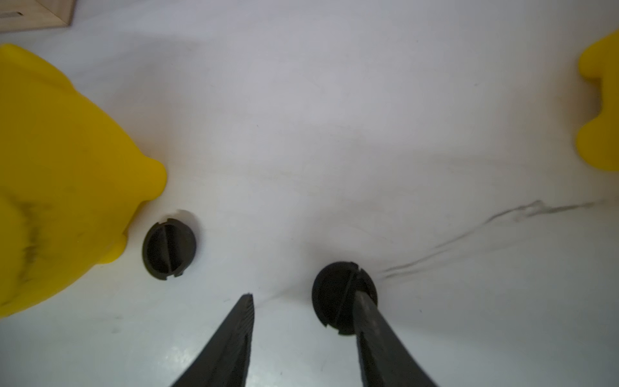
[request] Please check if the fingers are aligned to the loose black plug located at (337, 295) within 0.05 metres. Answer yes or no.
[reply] Yes
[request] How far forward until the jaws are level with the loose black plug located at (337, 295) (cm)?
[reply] 2.0
